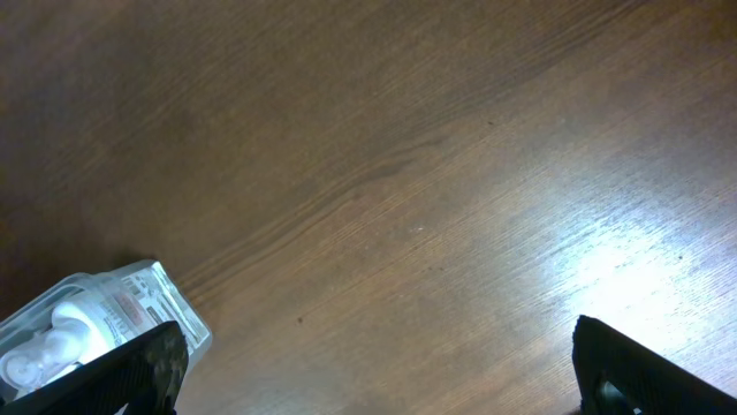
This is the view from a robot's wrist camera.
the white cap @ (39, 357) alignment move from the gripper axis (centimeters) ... 24.2 left / 14.5 down
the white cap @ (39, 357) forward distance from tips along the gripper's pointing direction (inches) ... 5.1
